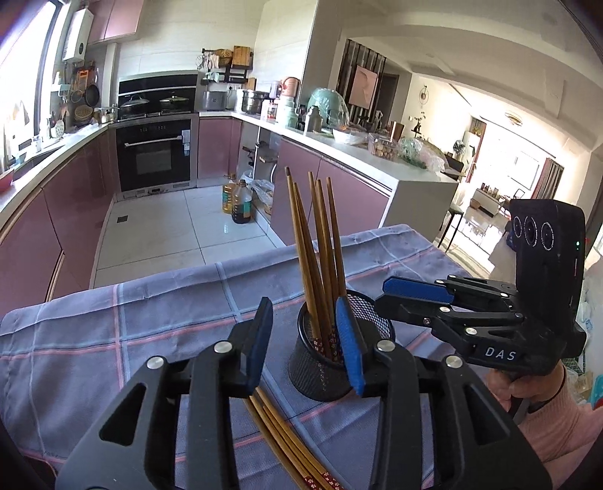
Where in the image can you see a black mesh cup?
(328, 377)

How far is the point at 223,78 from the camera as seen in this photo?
6.567 feet

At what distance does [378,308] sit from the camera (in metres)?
0.153

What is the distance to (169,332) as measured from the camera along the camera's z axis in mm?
231

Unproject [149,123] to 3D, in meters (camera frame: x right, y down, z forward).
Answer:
(-1.373, -1.064, 1.511)

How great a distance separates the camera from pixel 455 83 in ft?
9.176

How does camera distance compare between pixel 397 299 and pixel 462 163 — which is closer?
pixel 397 299

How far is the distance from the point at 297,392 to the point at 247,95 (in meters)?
2.142

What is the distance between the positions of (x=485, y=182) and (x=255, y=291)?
5987 millimetres

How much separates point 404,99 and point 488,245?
315.0cm

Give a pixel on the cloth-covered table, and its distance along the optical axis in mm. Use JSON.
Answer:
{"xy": [150, 320], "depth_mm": 234}

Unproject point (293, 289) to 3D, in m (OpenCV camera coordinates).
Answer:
(-0.016, 0.067, 0.337)

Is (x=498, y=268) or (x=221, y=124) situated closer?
(x=221, y=124)

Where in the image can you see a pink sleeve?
(546, 407)

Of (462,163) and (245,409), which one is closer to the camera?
(245,409)

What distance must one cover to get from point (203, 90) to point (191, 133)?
673 millimetres

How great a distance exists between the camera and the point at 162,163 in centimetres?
181.0

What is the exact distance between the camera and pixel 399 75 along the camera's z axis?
129.49 inches

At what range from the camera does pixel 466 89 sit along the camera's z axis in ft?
10.388

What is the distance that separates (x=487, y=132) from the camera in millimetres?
3909
